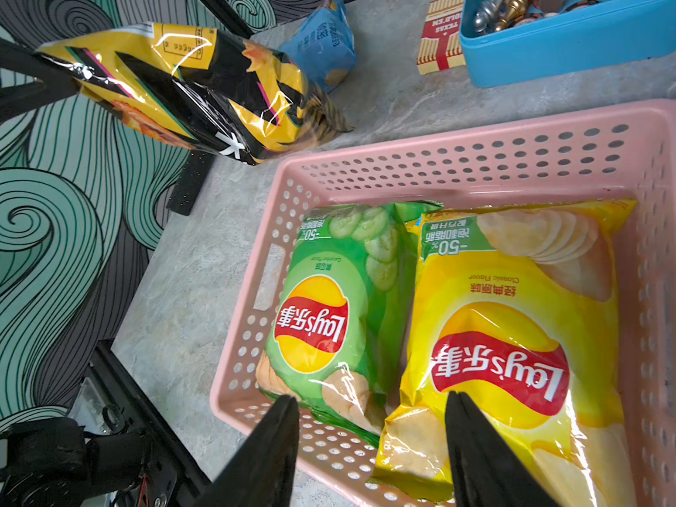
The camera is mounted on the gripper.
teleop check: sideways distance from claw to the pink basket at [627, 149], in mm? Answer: right: 175 millimeters
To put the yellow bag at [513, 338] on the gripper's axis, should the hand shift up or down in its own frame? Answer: down
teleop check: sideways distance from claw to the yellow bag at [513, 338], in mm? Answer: right: 89 millimeters
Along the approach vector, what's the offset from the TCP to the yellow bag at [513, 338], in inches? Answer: 2.9 inches
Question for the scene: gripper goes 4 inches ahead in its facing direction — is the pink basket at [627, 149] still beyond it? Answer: yes
